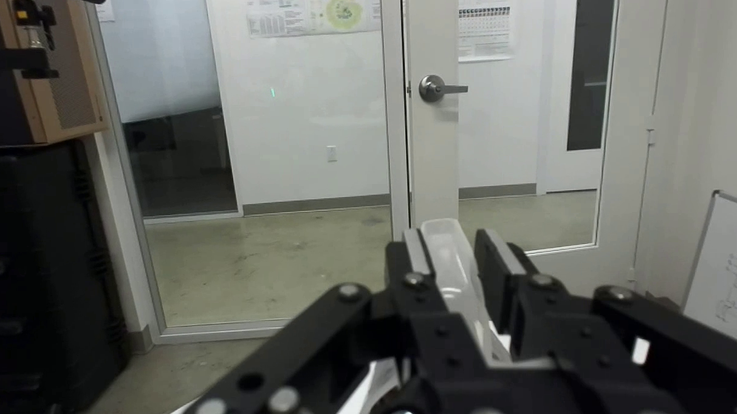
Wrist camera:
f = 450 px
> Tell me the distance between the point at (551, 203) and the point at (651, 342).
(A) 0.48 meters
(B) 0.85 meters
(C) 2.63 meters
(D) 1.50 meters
C
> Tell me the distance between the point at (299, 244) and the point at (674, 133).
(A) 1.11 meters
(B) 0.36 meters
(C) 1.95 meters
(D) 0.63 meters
C
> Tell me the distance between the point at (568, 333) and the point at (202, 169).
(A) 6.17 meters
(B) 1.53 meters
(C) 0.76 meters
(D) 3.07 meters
D
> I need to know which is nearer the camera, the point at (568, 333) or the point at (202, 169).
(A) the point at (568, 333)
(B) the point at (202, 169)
A
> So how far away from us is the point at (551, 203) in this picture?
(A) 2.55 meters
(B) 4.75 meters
A
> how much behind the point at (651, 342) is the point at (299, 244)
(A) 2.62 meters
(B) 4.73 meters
A
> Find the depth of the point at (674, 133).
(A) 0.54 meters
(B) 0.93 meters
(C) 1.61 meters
C
